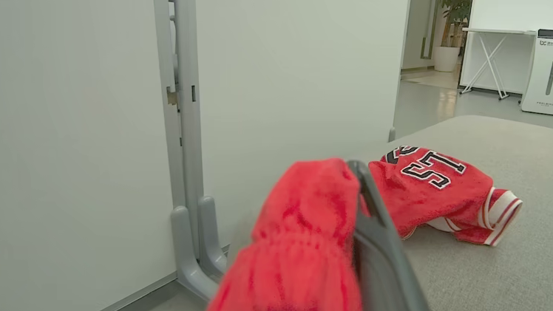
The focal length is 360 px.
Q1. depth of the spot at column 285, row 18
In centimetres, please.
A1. Roughly 87.7cm

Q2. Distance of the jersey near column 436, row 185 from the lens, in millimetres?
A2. Roughly 444mm

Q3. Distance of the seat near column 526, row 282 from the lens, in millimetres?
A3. Roughly 376mm

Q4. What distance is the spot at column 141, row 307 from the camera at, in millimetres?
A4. Roughly 834mm

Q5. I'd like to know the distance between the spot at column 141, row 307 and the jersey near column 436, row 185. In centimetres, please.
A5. Roughly 69.5cm

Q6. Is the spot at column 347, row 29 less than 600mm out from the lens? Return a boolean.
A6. False

